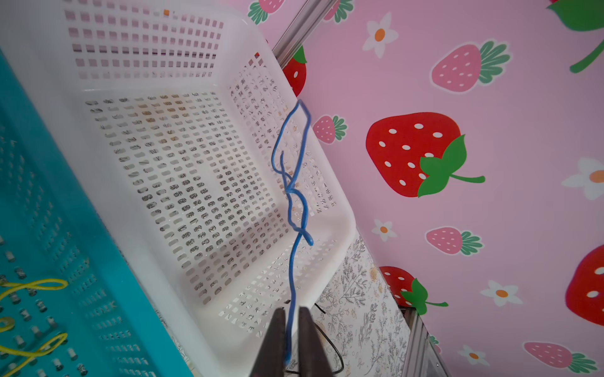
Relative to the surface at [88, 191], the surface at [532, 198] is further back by 22.1 centimetres.
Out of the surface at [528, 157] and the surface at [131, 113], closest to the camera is the surface at [131, 113].
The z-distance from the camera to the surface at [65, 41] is 19.5 centimetres.
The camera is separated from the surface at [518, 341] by 46.1 centimetres.
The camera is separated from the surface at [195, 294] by 24.5 centimetres.
